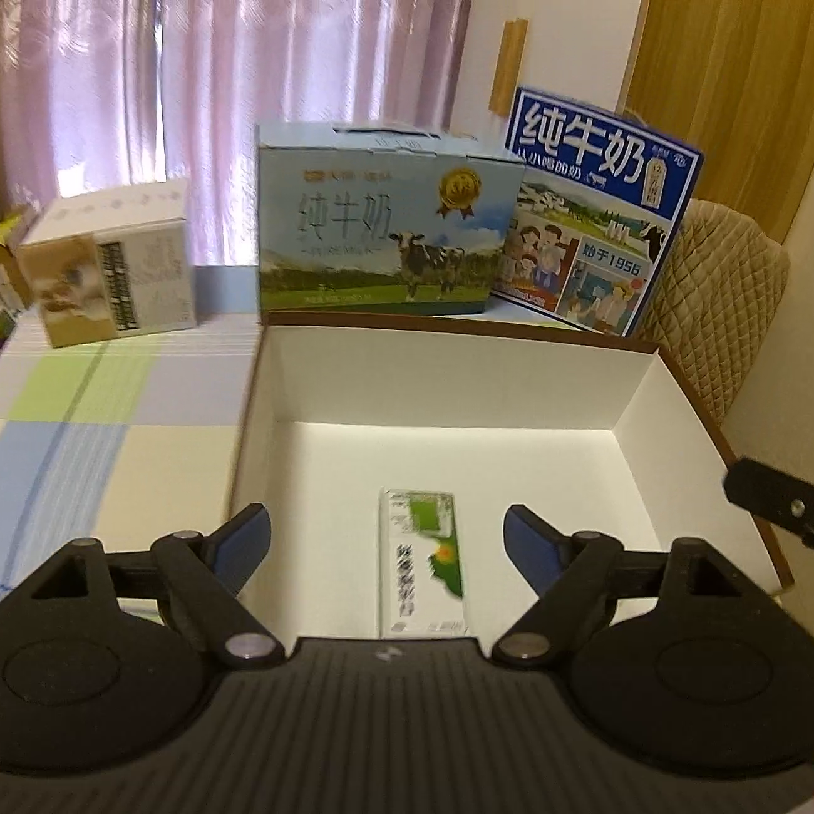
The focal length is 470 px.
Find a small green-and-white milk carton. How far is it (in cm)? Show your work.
Location: (422, 561)
Endpoints: (379, 564), (460, 562)
Apparent span = √((460 − 379)² + (564 − 562)²) = 81 px
True span ≈ 5.3 cm
Distance from the camera = focal length × true span ÷ apparent span = 470 × 5.3 ÷ 81 = 30.8 cm
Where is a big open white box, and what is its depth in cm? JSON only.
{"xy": [640, 401], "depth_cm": 40.3}
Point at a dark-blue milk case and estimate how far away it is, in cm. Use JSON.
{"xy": [596, 213], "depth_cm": 48.2}
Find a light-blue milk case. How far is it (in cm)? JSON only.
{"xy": [383, 226], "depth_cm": 45.1}
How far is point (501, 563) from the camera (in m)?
0.335
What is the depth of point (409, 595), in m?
0.277
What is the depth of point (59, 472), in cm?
32.8
